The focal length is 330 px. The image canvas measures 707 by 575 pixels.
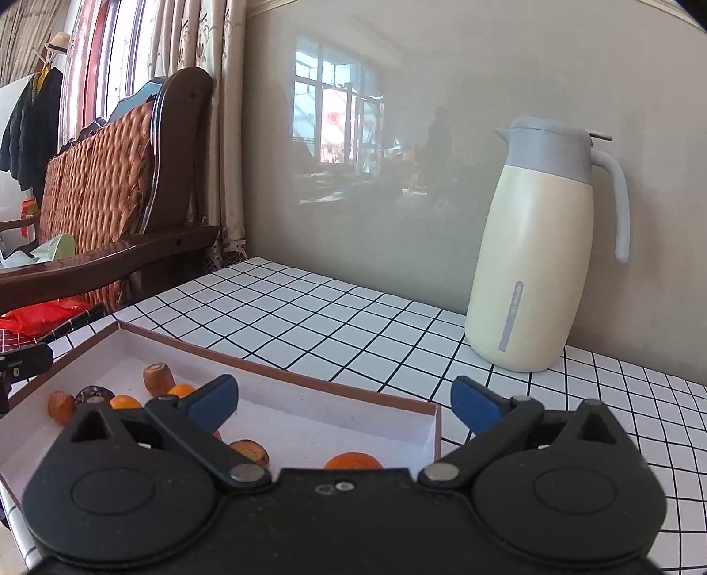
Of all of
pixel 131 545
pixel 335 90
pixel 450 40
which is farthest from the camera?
pixel 335 90

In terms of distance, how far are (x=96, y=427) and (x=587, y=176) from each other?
0.394m

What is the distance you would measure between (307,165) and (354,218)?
0.133 meters

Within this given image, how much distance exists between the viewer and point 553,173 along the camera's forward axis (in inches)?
9.95

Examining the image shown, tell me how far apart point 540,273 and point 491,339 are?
0.092 metres

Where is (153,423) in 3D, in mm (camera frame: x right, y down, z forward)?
(-51, 32, 72)

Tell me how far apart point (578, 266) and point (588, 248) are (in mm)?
25

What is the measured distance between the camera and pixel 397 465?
0.218 metres

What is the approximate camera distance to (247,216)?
2.195ft

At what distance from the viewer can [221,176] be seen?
0.605 m

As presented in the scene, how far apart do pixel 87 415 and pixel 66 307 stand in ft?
2.588

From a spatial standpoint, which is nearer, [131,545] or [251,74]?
[131,545]

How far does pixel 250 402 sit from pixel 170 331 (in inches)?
7.02

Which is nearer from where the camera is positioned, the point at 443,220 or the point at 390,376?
the point at 390,376

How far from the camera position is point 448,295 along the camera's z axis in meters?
0.490

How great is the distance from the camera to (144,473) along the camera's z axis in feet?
0.162

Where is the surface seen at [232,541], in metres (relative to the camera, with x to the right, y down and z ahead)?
(-0.017, 0.037, 0.039)

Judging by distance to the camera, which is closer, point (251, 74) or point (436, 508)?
point (436, 508)

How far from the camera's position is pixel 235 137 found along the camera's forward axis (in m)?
0.574

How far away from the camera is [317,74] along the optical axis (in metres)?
0.476

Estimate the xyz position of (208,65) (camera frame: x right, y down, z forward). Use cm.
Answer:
(-28.3, -49.0, 51.3)

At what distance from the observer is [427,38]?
1.194ft

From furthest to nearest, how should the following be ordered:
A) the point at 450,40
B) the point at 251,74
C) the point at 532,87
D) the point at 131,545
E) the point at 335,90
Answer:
the point at 251,74 > the point at 335,90 > the point at 450,40 > the point at 532,87 > the point at 131,545
